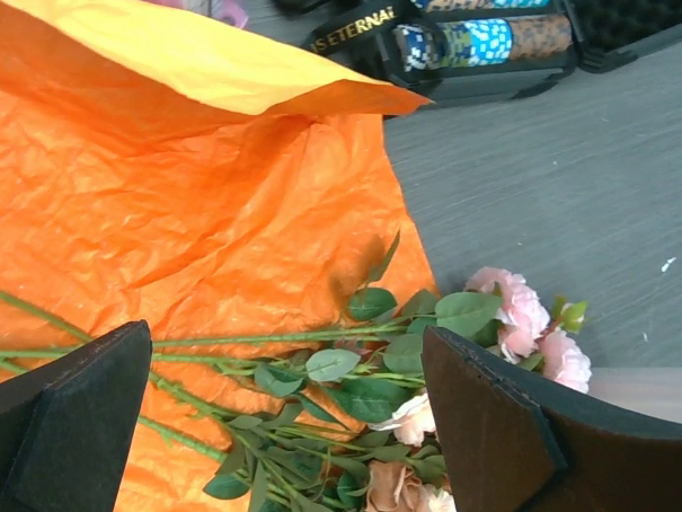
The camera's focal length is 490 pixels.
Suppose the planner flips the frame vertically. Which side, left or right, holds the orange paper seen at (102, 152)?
Left
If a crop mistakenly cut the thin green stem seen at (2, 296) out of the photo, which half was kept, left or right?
Right
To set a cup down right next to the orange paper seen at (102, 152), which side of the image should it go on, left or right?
Left
